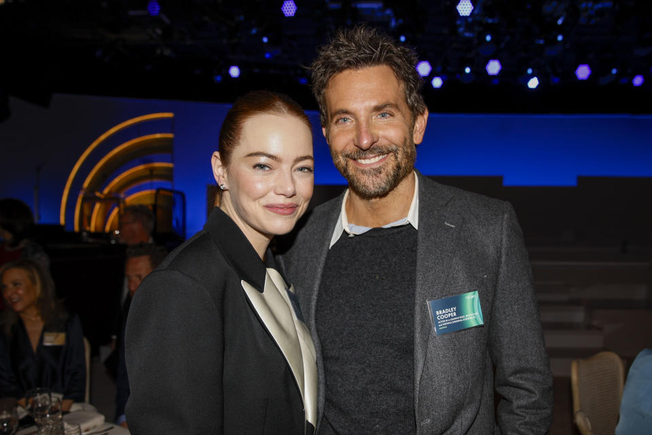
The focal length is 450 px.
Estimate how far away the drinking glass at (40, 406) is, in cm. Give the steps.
Endpoints: (36, 388), (36, 421)
Real size ≈ 15.1 cm
Size in pixels = 421 - 388 = 33 px
Depth = focal length × real size / size in pixels = 450 × 15.1 / 33 = 205.9 cm
